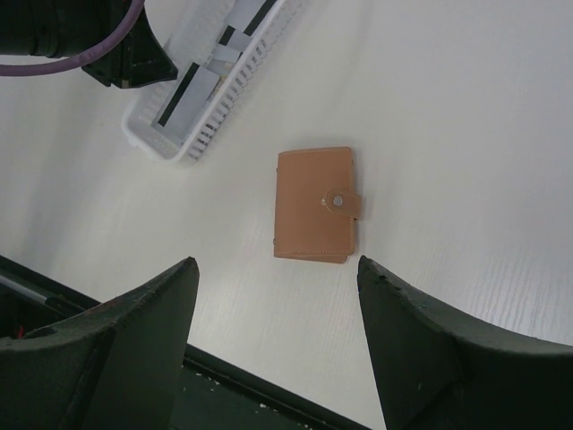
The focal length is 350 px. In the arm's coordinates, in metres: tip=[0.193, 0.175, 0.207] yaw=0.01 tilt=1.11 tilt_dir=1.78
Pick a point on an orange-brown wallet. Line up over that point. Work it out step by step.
Orange-brown wallet: pixel (317, 210)
Where the gripper would land: (355, 279)
Gap right in the picture ≈ -0.031 m
Gap up in the picture ≈ 0.064 m
Picture right, in the arm's axes = (cos(yaw), sin(yaw)) = (cos(0.01), sin(0.01)) = (1.000, 0.010)
Picture up, in the arm's axes = (-sin(yaw), cos(yaw)) = (-0.010, 1.000)
Move = gap right * picture right + gap up * picture up = -0.031 * (1.000, 0.010) + 0.064 * (-0.010, 1.000) = (-0.032, 0.064) m
Target = tip + move = (0.193, 0.175) + (-0.032, 0.064) = (0.161, 0.239) m
Length of the move = sqrt((-0.032)^2 + 0.064^2) = 0.072 m
Lined up already (within 0.02 m)? 0.072 >= 0.02, so no
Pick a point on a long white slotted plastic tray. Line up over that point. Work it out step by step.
Long white slotted plastic tray: pixel (141, 130)
Where the gripper would land: (355, 279)
Gap right in the picture ≈ -0.244 m
Gap up in the picture ≈ 0.176 m
Picture right, in the arm's axes = (cos(yaw), sin(yaw)) = (cos(0.01), sin(0.01)) = (1.000, 0.010)
Picture up, in the arm's axes = (-sin(yaw), cos(yaw)) = (-0.010, 1.000)
Move = gap right * picture right + gap up * picture up = -0.244 * (1.000, 0.010) + 0.176 * (-0.010, 1.000) = (-0.246, 0.174) m
Target = tip + move = (0.193, 0.175) + (-0.246, 0.174) = (-0.053, 0.349) m
Length of the move = sqrt((-0.246)^2 + 0.174^2) = 0.301 m
Lined up already (within 0.02 m)? 0.301 >= 0.02, so no
